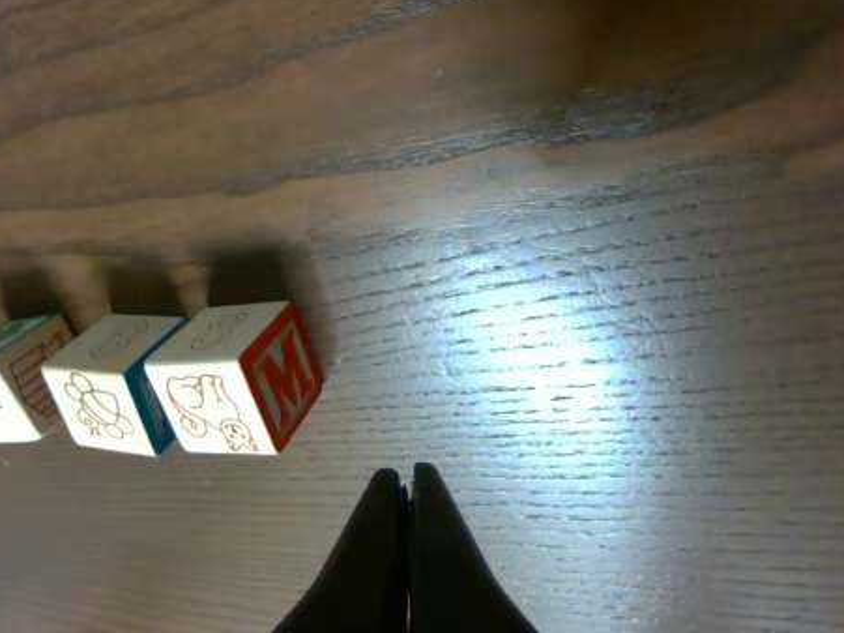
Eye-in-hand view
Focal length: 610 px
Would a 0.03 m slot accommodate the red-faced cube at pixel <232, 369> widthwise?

no

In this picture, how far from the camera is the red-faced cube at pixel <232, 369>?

144 mm, roughly.

